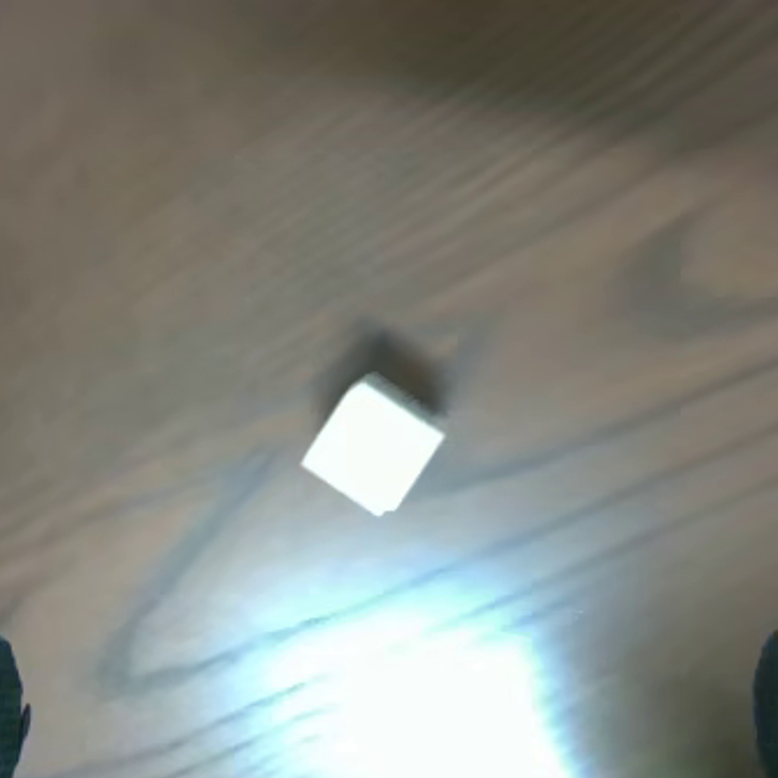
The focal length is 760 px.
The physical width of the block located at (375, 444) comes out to 3.1 centimeters.
